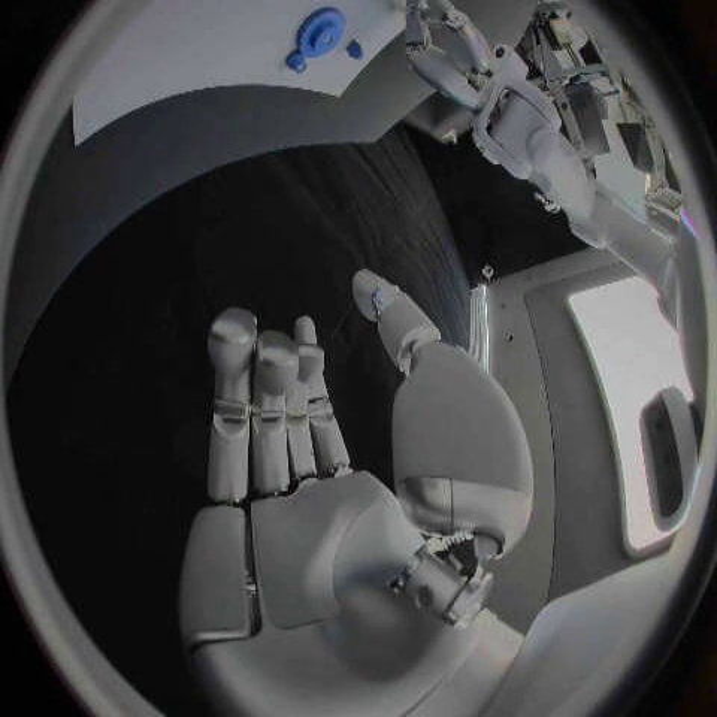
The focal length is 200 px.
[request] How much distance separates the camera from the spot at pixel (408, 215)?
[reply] 152.9 cm.
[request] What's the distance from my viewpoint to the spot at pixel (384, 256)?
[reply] 113.8 cm.
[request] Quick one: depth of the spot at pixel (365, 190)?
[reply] 107.2 cm.
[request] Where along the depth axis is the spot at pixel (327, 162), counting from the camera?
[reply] 85.3 cm.
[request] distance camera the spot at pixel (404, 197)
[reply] 152.2 cm.
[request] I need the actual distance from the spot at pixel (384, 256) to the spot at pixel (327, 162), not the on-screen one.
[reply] 53.5 cm.
